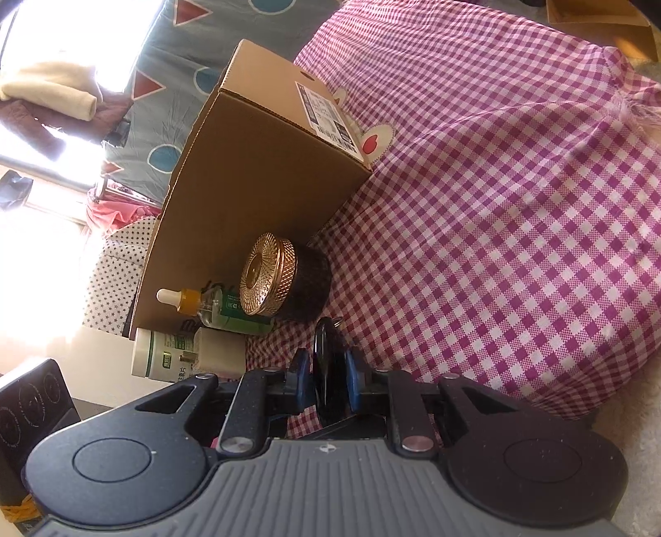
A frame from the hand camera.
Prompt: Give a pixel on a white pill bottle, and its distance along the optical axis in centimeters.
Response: (161,354), 26.4 cm

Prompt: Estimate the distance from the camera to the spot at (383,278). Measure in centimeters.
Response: 16.3 cm.

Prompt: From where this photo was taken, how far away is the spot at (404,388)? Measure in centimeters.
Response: 8.3 cm.

